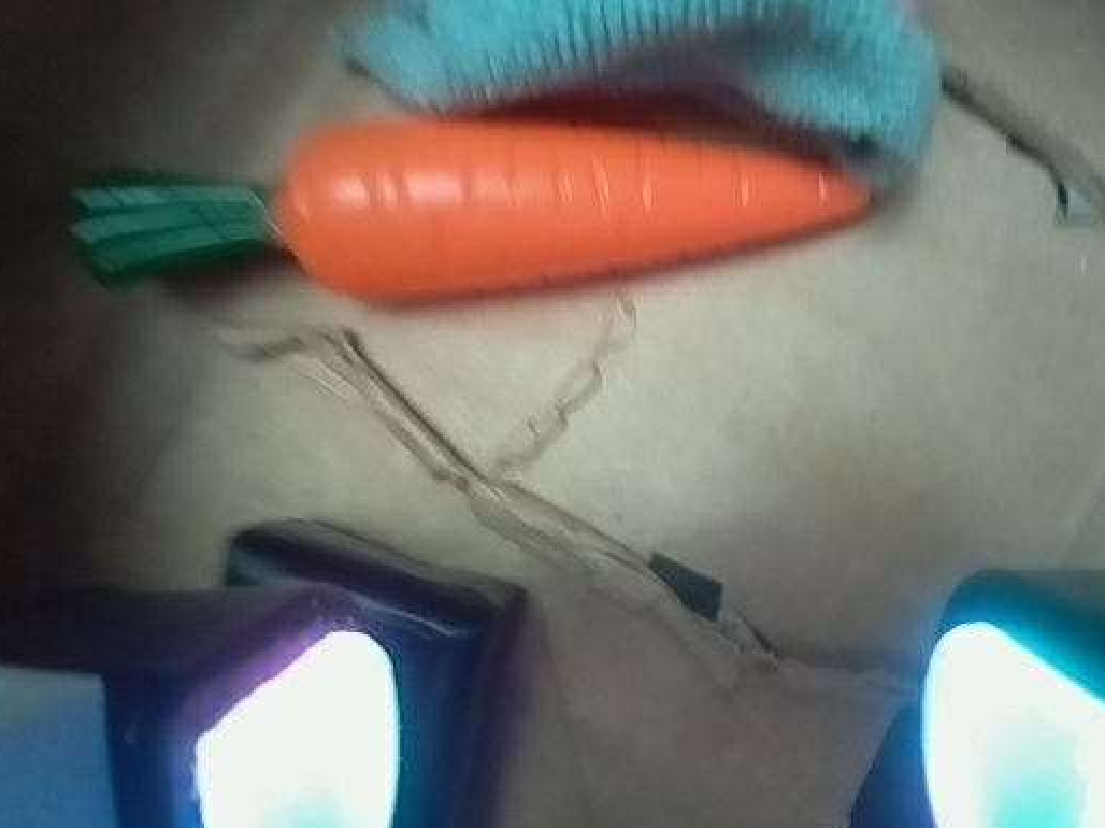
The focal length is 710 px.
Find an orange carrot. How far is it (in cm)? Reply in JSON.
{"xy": [388, 207], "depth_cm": 10.7}
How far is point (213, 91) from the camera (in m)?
0.126
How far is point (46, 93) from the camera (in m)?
0.106
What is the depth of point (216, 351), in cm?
12.9
